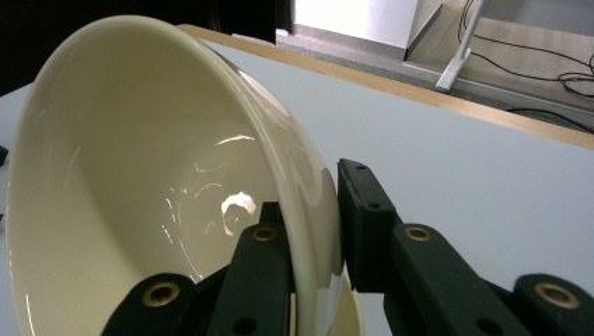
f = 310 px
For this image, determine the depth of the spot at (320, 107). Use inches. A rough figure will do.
The depth is 15 inches.
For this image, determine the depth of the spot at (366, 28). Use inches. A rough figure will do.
The depth is 73 inches.
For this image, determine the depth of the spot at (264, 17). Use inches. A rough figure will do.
The depth is 58 inches.
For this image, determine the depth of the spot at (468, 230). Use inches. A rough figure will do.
The depth is 11 inches.
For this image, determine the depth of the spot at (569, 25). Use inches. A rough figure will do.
The depth is 59 inches.
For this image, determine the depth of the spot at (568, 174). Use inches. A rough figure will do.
The depth is 12 inches.
